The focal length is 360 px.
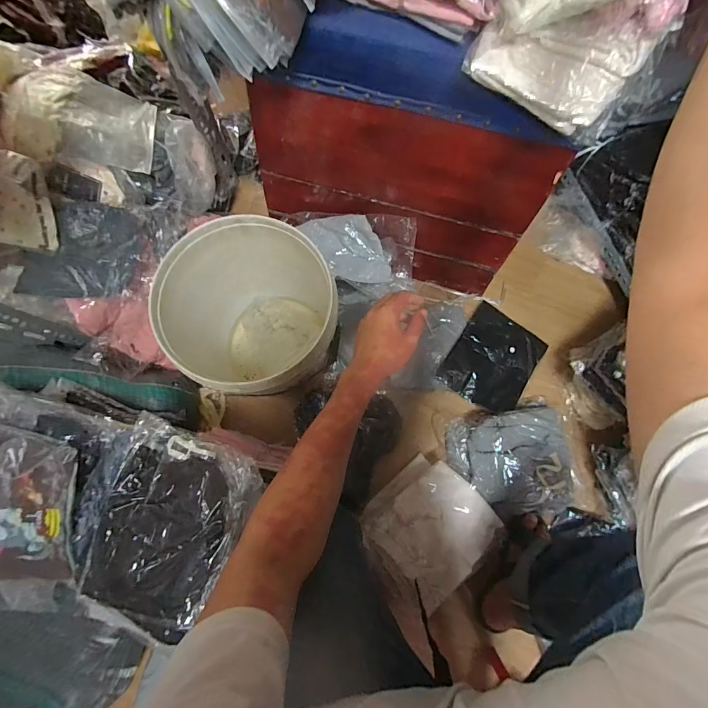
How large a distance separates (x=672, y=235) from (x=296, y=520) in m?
0.407

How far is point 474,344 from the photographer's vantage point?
36.45 inches

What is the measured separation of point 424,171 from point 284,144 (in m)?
0.290

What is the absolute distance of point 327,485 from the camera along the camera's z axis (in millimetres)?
417

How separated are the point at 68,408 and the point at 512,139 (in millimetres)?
866

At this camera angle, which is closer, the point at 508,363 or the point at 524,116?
the point at 524,116

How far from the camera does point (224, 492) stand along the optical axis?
53.8 centimetres

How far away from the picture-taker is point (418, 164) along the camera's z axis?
2.368 feet

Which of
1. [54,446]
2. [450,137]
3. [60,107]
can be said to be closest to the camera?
[54,446]

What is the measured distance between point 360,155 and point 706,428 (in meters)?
0.725

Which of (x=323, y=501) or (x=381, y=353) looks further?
(x=381, y=353)

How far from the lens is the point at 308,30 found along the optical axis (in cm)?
51.4

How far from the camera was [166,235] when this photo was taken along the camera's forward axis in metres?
0.760

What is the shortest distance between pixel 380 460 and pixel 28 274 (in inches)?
33.21

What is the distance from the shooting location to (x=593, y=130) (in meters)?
0.530

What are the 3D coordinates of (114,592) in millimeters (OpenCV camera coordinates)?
(-333, 331, 503)

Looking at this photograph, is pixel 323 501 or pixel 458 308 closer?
pixel 323 501

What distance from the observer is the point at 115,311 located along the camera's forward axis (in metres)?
0.808

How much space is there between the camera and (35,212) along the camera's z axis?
0.722 m

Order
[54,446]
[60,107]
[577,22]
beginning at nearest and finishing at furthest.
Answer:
[577,22] → [54,446] → [60,107]

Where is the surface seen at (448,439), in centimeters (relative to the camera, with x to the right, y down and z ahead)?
(22.6, 20.5, 86.5)

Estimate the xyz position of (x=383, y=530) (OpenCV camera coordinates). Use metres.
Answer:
(0.060, 0.359, 0.739)

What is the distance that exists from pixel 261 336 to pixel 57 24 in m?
0.985
